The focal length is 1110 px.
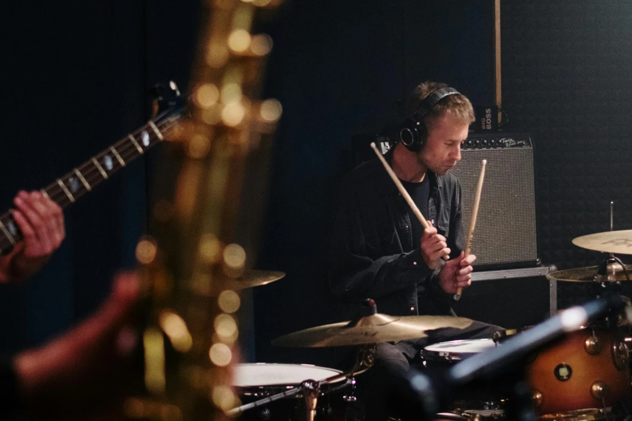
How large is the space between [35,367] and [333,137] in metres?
4.23

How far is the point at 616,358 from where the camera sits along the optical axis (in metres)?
3.28

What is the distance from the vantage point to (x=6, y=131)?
15.1 feet

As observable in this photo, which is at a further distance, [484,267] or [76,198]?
[484,267]

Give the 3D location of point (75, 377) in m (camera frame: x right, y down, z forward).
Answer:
(-0.20, 0.14, 0.96)

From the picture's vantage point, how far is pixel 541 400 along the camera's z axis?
3.21 m

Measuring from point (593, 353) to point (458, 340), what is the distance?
54cm

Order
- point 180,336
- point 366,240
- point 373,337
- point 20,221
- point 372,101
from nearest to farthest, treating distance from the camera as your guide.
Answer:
1. point 180,336
2. point 20,221
3. point 373,337
4. point 366,240
5. point 372,101

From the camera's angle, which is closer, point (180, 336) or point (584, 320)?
point (180, 336)

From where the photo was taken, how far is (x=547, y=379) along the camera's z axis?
3218 millimetres

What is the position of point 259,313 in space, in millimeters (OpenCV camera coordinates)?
(-255, 464, 5071)

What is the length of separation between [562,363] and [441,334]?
715mm

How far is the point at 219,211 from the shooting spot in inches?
37.8

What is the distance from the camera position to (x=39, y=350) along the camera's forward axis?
99 centimetres

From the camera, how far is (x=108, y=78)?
15.4 feet

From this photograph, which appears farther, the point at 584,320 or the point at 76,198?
the point at 76,198

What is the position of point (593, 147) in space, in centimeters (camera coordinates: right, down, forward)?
(135, -31, 536)

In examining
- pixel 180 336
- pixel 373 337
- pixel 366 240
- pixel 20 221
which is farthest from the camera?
pixel 366 240

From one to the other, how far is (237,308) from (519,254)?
4136 mm

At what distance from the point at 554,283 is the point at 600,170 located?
2.38 ft

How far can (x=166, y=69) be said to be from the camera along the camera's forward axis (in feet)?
15.7

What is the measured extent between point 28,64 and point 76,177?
197 centimetres

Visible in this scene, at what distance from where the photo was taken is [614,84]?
536cm
